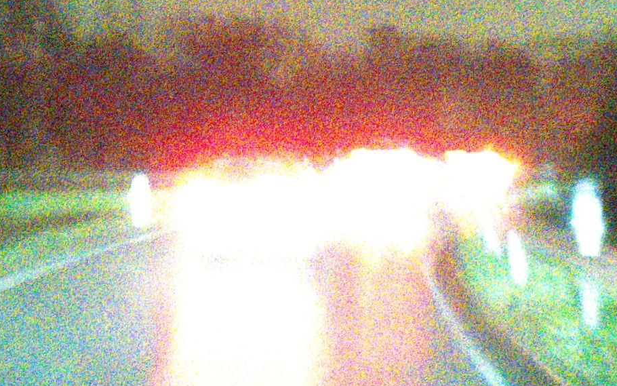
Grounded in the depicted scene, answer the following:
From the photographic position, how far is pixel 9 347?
8.72 metres

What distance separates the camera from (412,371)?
26.6 feet

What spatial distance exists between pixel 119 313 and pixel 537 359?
412cm

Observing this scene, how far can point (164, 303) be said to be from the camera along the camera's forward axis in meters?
11.1

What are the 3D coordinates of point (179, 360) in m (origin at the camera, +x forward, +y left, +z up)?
(8.07, 0.95, -1.17)

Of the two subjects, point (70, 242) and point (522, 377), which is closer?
point (522, 377)

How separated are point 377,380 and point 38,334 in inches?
123

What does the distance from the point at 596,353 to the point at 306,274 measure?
6050 mm

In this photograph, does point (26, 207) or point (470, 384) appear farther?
point (26, 207)

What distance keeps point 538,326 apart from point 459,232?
1199 cm

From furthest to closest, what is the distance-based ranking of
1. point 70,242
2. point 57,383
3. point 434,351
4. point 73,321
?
point 70,242, point 73,321, point 434,351, point 57,383

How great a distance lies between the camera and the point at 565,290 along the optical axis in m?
12.5

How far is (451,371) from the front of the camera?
8245 millimetres

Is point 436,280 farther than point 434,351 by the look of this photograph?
Yes

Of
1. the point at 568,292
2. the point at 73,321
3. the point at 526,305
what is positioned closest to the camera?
the point at 73,321

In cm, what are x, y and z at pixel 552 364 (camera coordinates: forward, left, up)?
(856, -187, -125)

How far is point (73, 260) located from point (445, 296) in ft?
19.4

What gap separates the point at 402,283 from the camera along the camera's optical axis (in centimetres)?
1342

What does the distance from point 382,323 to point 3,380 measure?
4.12 m

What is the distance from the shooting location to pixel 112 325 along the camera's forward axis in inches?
387

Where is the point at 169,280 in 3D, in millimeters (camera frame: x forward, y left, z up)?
(13579, 1728, -1039)

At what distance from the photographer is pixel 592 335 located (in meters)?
9.47

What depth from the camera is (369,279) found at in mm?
14322
